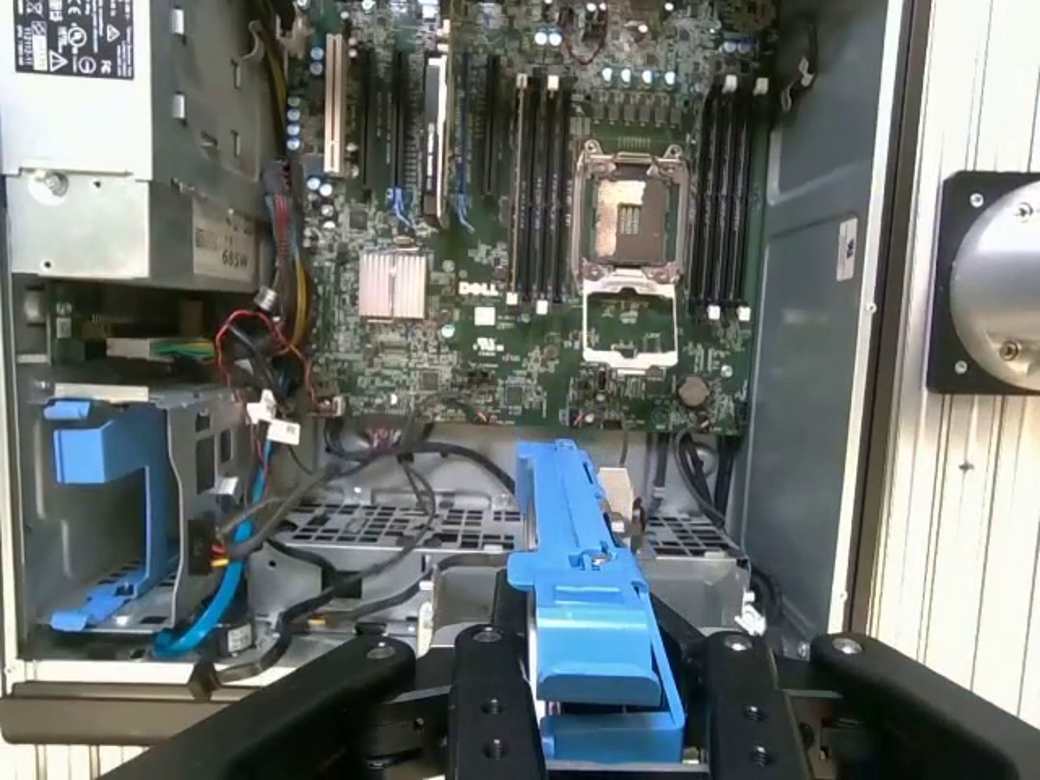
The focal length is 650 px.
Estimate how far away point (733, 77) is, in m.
0.420
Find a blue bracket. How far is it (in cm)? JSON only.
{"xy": [602, 649], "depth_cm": 11.3}
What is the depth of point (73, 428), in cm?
31.1
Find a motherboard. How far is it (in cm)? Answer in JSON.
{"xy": [532, 174], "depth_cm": 43.8}
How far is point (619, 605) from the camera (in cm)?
12.5
